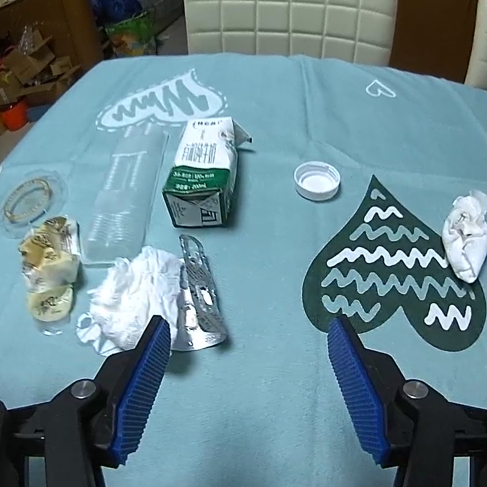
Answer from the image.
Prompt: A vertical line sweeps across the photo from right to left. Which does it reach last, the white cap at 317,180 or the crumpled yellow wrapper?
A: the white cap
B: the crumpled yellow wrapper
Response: B

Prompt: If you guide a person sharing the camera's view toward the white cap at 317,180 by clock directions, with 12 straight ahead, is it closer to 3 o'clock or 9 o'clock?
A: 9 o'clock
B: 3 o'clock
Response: B

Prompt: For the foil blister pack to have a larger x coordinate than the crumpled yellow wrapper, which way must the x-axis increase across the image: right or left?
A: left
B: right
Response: B

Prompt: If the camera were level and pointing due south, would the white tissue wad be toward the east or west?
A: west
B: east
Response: B

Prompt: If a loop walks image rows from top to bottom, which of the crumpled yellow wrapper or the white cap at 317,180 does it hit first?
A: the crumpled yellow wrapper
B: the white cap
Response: B

